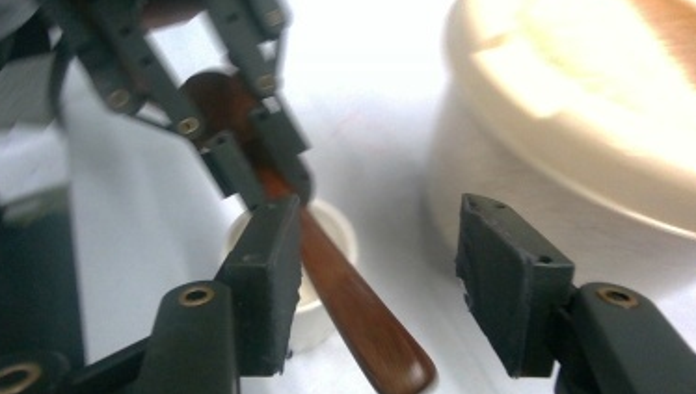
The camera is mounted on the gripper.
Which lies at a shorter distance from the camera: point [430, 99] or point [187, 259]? Point [187, 259]
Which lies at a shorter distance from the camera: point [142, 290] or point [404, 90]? Point [142, 290]
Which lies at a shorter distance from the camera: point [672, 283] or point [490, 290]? Point [490, 290]
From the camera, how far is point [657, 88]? About 7.7 inches
